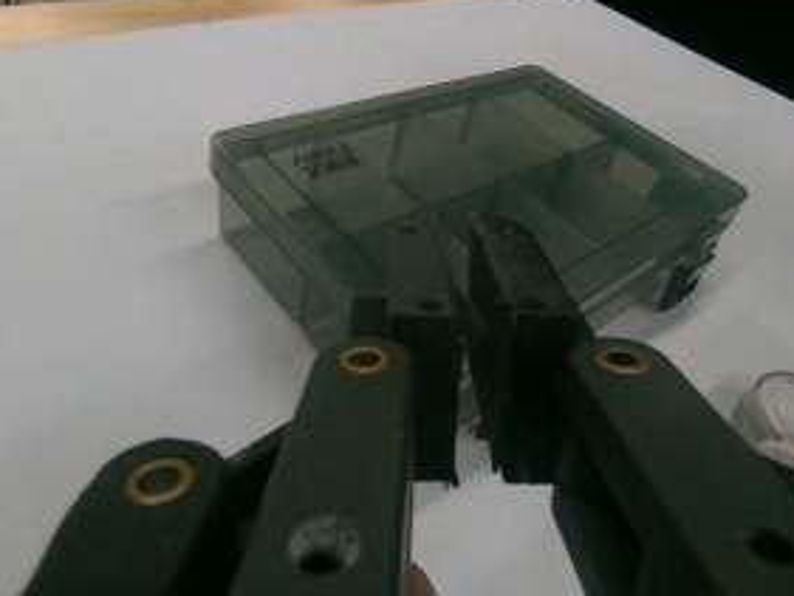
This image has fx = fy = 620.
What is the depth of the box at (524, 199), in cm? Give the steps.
Physical size ≈ 22.6 cm
Endpoints: (222, 221), (738, 184)
Apparent size = √((738 − 222)² + (221 − 184)²) = 517 px
Depth = focal length × physical size ÷ apparent size = 620 × 22.6 ÷ 517 = 27.1 cm
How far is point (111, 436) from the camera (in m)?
0.183
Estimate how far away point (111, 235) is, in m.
0.244
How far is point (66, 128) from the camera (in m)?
0.292
